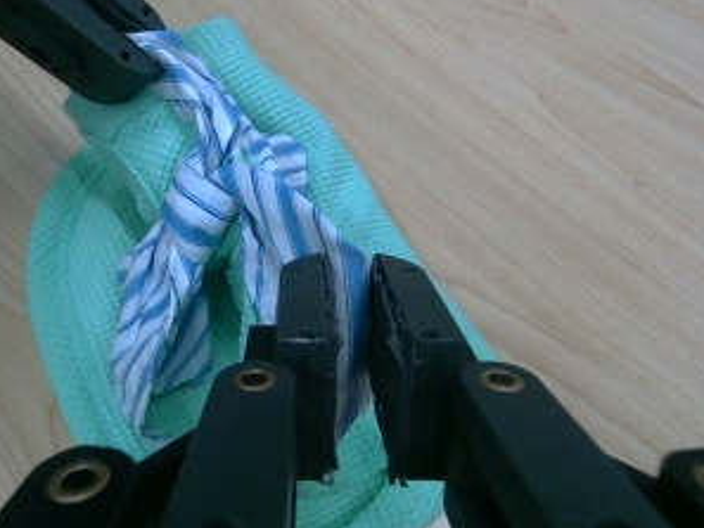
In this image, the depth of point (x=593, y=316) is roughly 184 millimeters.
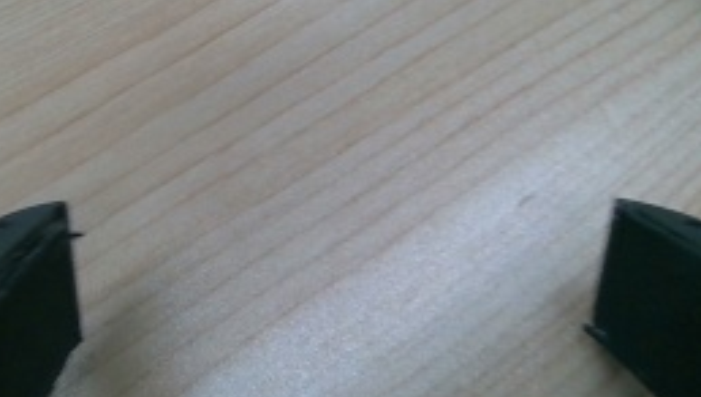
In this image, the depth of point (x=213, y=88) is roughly 130 millimeters.
